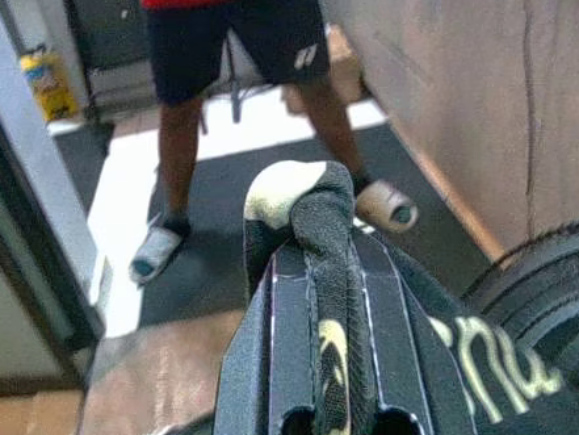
1. Check which of the spot at (185, 97) and the spot at (338, 217) is farther from the camera.
A) the spot at (338, 217)
B) the spot at (185, 97)
B
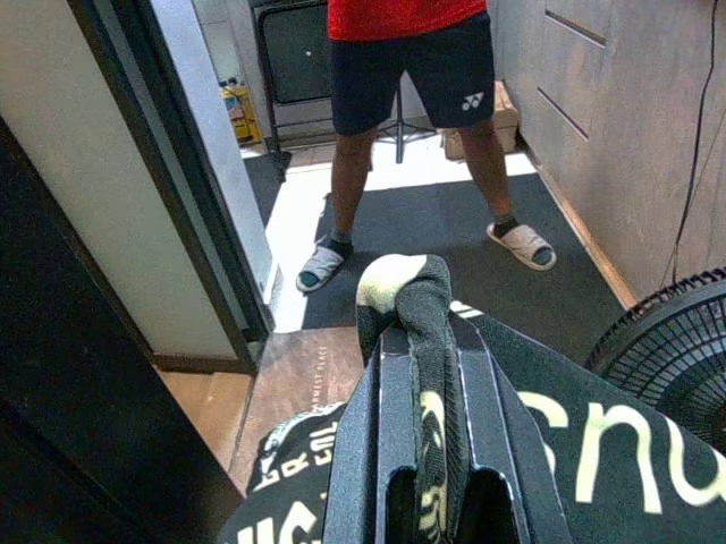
2. Check which of the spot at (482, 448) and the spot at (564, 360) is farther from the camera.
A) the spot at (482, 448)
B) the spot at (564, 360)
B
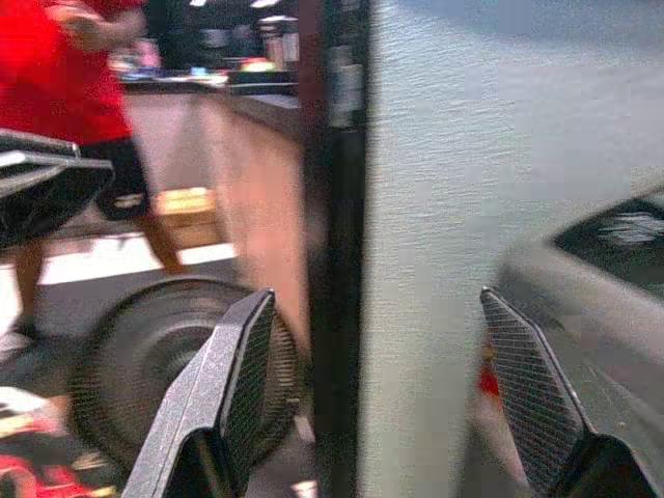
3. Check which of the spot at (348, 362) and the spot at (389, 59) is farther from the camera.
A) the spot at (348, 362)
B) the spot at (389, 59)
A
